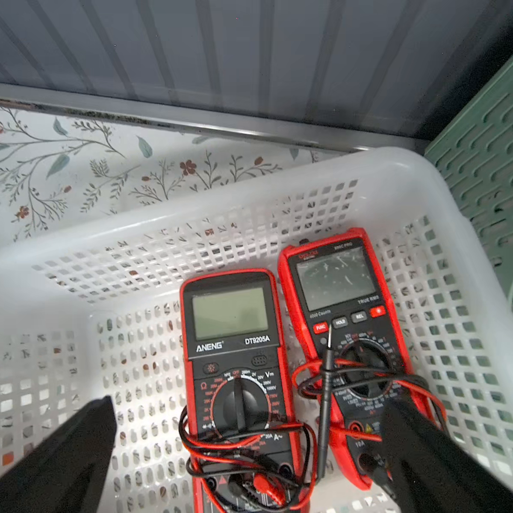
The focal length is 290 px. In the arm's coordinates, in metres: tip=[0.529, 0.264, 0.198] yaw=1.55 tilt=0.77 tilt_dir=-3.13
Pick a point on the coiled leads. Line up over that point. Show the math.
Coiled leads: at (245, 451)
Spot straight below the gripper: (258, 377)
Gap right in the picture ≈ -0.010 m
Gap up in the picture ≈ -0.049 m
Picture right, in the arm's axes = (cos(yaw), sin(yaw)) = (cos(1.55), sin(1.55)) = (0.021, 1.000)
Picture up, in the arm's axes = (-sin(yaw), cos(yaw)) = (-1.000, 0.021)
Move = gap right · picture right + gap up · picture up = -0.010 · (0.021, 1.000) + (-0.049) · (-1.000, 0.021) = (0.049, -0.011) m
Target = tip + move = (0.529, 0.264) + (0.049, -0.011) = (0.578, 0.253) m
Distance to move = √(0.049² + (-0.011)²) = 0.050 m
Lined up before the move (within 0.02 m)? 0.050 ≥ 0.02, so no
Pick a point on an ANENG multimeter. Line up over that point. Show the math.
ANENG multimeter: at (234, 355)
Spot straight below the gripper: (258, 377)
Gap right in the picture ≈ -0.020 m
Gap up in the picture ≈ 0.016 m
Picture right, in the arm's axes = (cos(yaw), sin(yaw)) = (cos(1.55), sin(1.55)) = (0.021, 1.000)
Picture up, in the arm's axes = (-sin(yaw), cos(yaw)) = (-1.000, 0.021)
Move = gap right · picture right + gap up · picture up = -0.020 · (0.021, 1.000) + 0.016 · (-1.000, 0.021) = (-0.016, -0.020) m
Target = tip + move = (0.529, 0.264) + (-0.016, -0.020) = (0.513, 0.244) m
Distance to move = √((-0.016)² + (-0.020)²) = 0.026 m
Lined up before the move (within 0.02 m)? 0.026 ≥ 0.02, so no
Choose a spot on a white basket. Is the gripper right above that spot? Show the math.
White basket: at (163, 213)
Spot straight below the gripper: (258, 377)
Gap right in the picture ≈ -0.066 m
Gap up in the picture ≈ 0.104 m
Picture right, in the arm's axes = (cos(yaw), sin(yaw)) = (cos(1.55), sin(1.55)) = (0.021, 1.000)
Picture up, in the arm's axes = (-sin(yaw), cos(yaw)) = (-1.000, 0.021)
Move = gap right · picture right + gap up · picture up = -0.066 · (0.021, 1.000) + 0.104 · (-1.000, 0.021) = (-0.105, -0.064) m
Target = tip + move = (0.529, 0.264) + (-0.105, -0.064) = (0.424, 0.200) m
Distance to move = √((-0.105)² + (-0.064)²) = 0.123 m
Lined up (within 0.02 m)? 0.123 ≥ 0.02, so no
